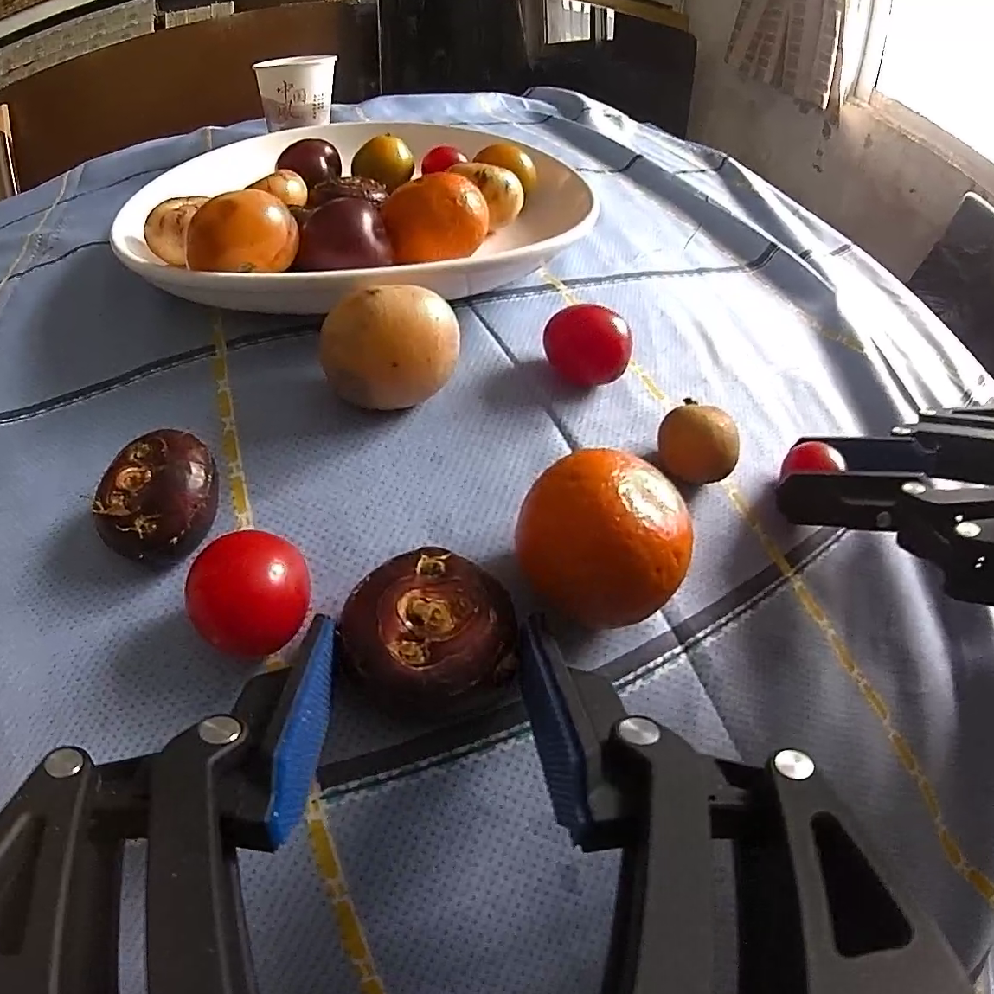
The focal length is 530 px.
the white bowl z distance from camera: 7.4in.
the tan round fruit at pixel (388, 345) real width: 1.7in.
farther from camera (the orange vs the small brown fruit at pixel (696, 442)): The small brown fruit.
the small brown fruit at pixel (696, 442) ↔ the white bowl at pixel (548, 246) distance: 3.7in.
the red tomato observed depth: 6.9in.
